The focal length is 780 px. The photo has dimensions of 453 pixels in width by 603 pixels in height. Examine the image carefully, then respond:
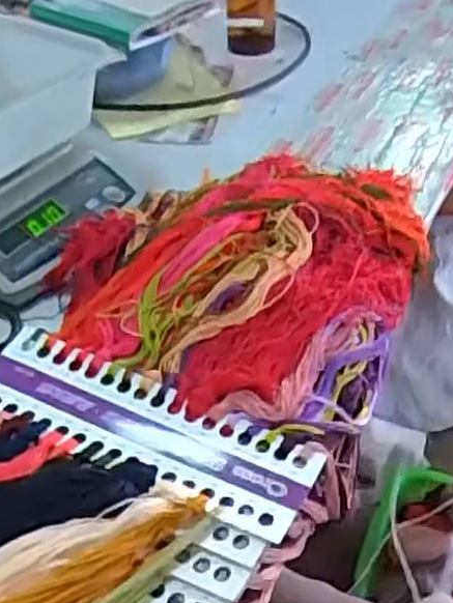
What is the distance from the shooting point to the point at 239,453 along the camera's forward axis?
1.661 feet

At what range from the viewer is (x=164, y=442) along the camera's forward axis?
0.504 metres

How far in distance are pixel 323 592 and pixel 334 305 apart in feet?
0.780

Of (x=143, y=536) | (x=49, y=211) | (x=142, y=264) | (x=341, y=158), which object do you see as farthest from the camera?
(x=341, y=158)

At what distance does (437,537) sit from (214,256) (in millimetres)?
586

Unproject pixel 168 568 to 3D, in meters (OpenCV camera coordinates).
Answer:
(-0.033, 0.154, 0.432)

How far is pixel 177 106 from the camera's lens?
950 mm

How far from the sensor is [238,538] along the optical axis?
451 mm

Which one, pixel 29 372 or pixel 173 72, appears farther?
pixel 173 72

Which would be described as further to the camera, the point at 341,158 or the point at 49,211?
the point at 341,158

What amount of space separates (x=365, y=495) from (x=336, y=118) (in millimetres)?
577

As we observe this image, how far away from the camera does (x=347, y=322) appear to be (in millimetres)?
610

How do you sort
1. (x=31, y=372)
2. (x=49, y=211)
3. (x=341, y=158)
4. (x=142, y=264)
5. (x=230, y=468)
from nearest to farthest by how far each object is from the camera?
(x=230, y=468) < (x=31, y=372) < (x=142, y=264) < (x=49, y=211) < (x=341, y=158)

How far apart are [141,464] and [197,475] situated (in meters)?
0.037

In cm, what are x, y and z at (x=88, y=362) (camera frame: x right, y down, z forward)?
(-9.8, 4.4, 55.4)

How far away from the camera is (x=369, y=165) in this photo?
853 mm

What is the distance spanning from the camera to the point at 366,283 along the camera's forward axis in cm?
63.9

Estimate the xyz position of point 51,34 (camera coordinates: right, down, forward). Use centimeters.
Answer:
(-17.5, -26.4, 81.2)

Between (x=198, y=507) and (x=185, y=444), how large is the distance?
5.7 cm

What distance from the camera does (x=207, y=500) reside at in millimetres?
464

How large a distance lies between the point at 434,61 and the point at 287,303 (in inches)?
22.73

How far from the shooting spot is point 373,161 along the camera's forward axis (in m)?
0.857

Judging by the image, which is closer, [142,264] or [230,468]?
[230,468]
